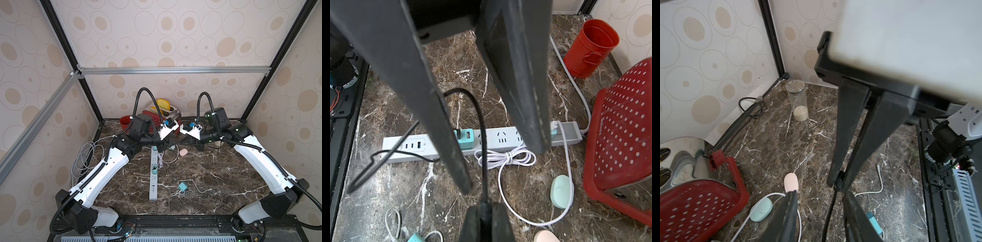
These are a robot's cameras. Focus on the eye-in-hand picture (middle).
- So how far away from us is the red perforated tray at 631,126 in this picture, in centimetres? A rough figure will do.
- Roughly 34cm
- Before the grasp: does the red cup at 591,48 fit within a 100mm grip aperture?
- Yes
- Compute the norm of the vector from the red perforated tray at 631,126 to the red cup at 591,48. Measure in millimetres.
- Roughly 220mm
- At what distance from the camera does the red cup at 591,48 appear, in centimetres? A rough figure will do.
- Roughly 49cm
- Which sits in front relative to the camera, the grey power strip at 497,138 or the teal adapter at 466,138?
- The teal adapter
